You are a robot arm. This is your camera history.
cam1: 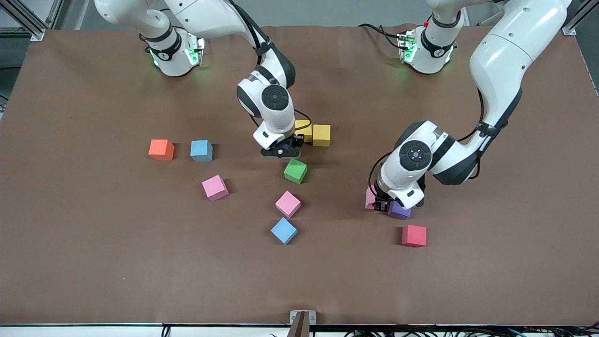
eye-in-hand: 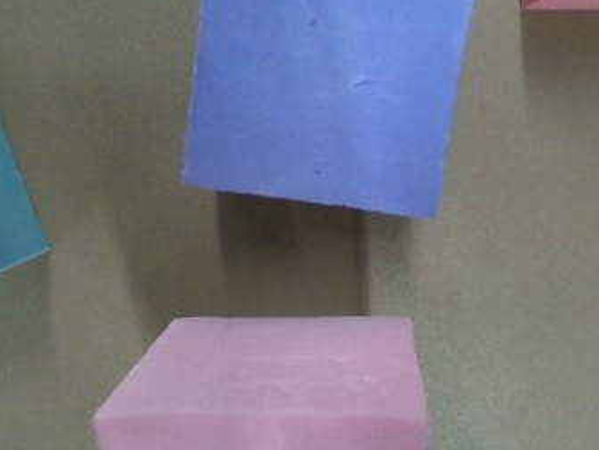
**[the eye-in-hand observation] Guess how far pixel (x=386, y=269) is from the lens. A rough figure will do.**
0.22 m

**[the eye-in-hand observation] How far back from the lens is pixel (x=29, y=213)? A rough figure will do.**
0.22 m

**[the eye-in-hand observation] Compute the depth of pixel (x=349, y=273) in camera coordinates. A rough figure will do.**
0.22 m

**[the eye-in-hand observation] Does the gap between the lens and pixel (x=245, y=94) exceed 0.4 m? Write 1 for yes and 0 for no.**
0

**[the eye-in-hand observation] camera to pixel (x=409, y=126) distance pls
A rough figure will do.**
0.16 m

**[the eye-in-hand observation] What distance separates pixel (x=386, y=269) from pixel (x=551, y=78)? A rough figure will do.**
0.08 m

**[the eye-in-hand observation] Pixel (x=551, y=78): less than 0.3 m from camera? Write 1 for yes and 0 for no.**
1

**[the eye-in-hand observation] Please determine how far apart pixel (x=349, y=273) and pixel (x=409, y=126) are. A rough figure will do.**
0.08 m

